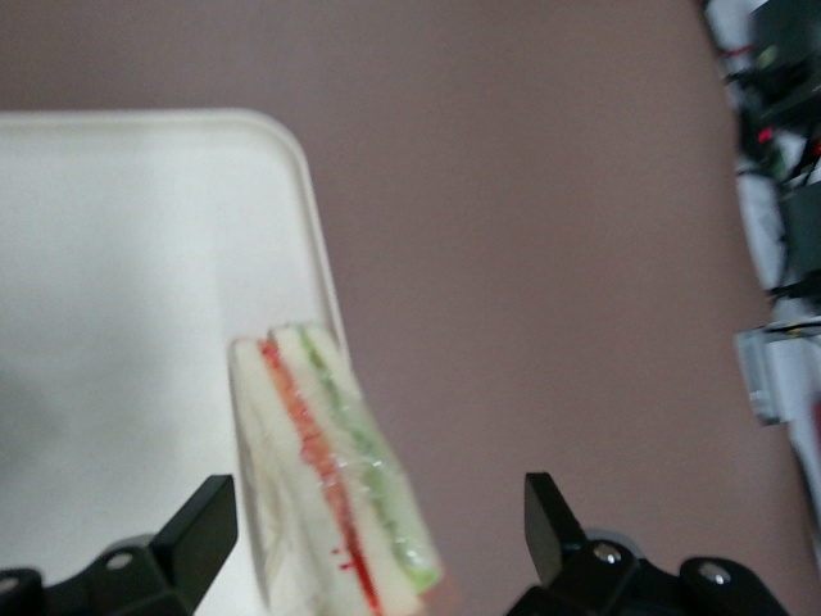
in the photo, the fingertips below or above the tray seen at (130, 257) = Below.
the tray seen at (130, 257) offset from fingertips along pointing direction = 9.2 cm.
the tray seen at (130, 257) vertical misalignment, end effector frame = Up 6.7 cm.
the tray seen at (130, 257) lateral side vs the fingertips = Left.
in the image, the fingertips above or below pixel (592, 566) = Above.
